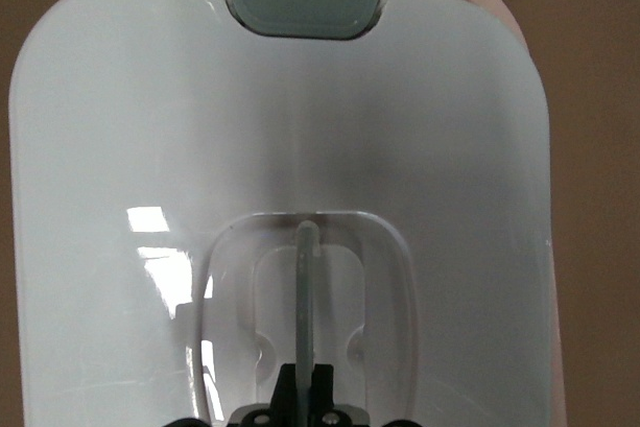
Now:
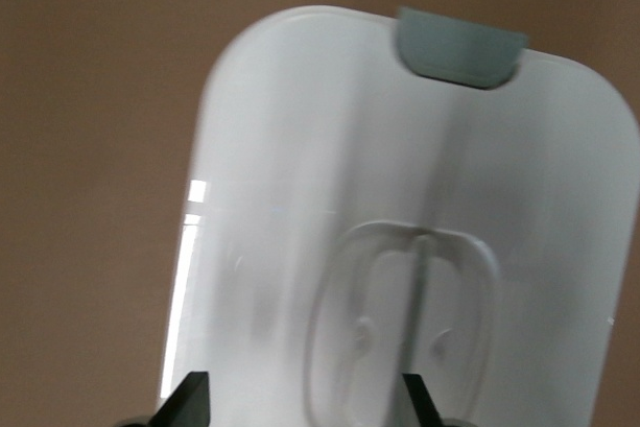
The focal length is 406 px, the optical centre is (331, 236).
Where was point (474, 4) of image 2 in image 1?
out of view
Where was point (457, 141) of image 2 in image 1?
[326, 100]
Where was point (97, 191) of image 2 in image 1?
out of view
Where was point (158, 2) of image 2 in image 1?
out of view
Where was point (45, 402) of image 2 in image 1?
out of view
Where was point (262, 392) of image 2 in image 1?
out of view
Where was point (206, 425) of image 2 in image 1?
on the gripper
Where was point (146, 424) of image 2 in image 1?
on the gripper
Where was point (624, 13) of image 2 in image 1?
out of view
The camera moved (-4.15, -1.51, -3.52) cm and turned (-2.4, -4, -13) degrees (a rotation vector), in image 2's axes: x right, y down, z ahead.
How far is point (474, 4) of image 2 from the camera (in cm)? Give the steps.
Same point in image 1: out of view, so can't triangulate
Depth ≈ 34.2 cm
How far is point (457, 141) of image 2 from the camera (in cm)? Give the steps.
Same point in image 1: (326, 100)
Lens distortion: small
Corrected for the turn = (326, 100) rotated by (2.4, 4, 13) degrees = (388, 86)
Disparity in x = 388 - 457 = -69 px
Pixels from centre = 388 - 331 = 57 px
Depth = (focal length · move right - pixels from centre · move ahead) / disparity = (406 · (-4.15) - 57 · (-3.52)) / (-69) = (-1684.9 - (-200.64)) / (-69) = -1484.26 / (-69) = 21.5 cm
